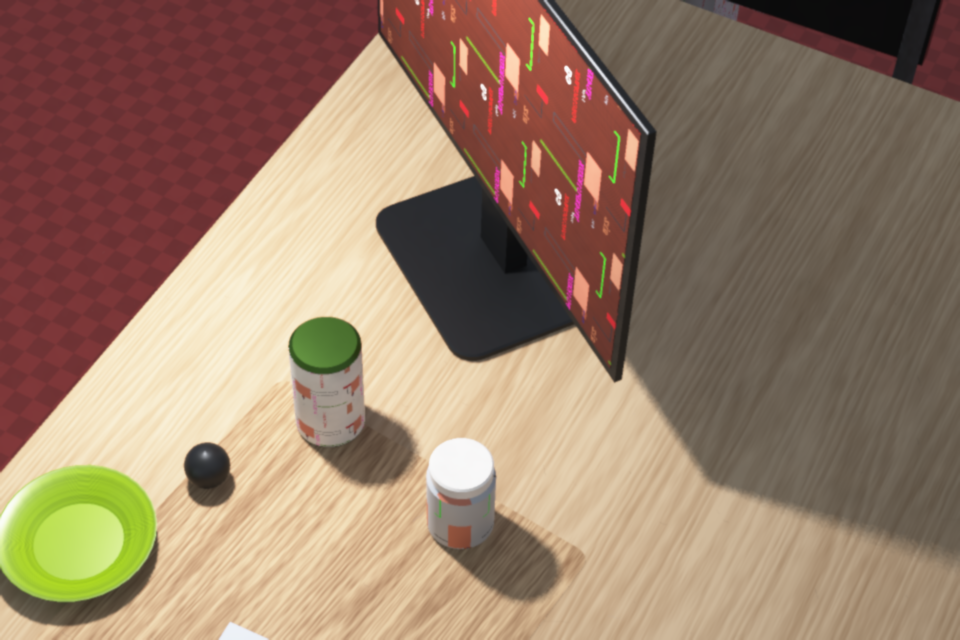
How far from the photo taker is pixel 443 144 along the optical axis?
1.925 m

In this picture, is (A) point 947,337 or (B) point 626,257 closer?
(B) point 626,257

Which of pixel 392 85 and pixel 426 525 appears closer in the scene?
pixel 426 525

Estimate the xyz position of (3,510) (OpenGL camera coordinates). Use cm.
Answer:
(-42.8, -17.1, -159.6)

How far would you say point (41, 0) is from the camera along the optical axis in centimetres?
326.2

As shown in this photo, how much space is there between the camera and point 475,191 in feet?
6.130

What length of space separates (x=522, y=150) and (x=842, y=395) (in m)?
0.405

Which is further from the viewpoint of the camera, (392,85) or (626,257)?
(392,85)

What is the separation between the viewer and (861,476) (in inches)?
65.54

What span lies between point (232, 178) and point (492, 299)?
1308mm

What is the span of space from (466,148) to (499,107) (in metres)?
0.129

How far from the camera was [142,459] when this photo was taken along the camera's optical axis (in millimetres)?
1659

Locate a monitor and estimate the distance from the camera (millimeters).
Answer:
[532, 173], 1600 millimeters

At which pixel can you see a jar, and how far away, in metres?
(461,493), 1.532 metres

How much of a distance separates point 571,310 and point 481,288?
7.00 inches

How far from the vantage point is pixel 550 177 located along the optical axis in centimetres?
156.3

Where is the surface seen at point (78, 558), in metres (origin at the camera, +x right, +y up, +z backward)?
(-0.358, -0.213, -1.585)

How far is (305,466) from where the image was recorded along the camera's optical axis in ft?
5.438

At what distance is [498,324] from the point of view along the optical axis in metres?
1.757
